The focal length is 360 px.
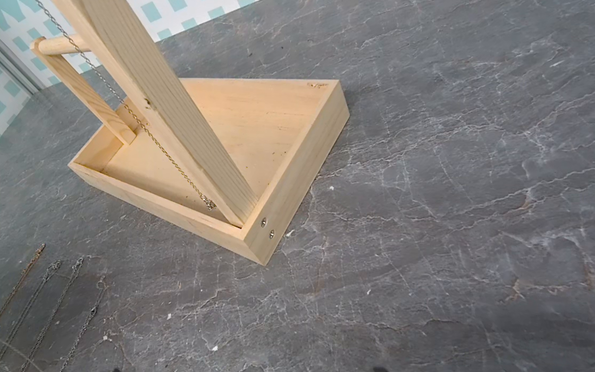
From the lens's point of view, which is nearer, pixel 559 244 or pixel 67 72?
pixel 559 244

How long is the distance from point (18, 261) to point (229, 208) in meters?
0.34

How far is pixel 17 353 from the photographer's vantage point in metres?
0.30

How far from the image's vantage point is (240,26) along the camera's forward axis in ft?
1.74

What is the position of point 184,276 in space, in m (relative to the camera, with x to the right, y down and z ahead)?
(-0.096, 0.071, 0.286)

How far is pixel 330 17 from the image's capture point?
0.45 m

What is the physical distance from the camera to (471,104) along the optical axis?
29.6 centimetres

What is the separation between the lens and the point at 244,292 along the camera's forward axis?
25.9 cm

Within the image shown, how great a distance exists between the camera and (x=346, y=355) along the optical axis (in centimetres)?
21.3

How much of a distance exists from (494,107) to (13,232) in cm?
55.8

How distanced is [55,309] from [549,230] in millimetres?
397

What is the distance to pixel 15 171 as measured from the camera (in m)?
0.55

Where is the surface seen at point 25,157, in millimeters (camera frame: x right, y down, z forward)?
(-482, -47, 563)

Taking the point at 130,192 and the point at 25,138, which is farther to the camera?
the point at 25,138

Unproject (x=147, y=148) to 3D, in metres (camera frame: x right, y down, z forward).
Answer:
(-0.190, -0.044, 0.423)

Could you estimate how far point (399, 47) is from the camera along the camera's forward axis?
365 millimetres

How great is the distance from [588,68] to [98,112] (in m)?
0.45

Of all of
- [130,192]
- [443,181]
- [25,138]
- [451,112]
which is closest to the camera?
[443,181]

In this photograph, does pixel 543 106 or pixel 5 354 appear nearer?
pixel 543 106

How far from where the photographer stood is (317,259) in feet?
0.84

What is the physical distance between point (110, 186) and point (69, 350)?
0.503ft

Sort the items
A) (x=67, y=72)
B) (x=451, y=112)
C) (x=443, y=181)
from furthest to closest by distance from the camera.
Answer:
1. (x=67, y=72)
2. (x=451, y=112)
3. (x=443, y=181)
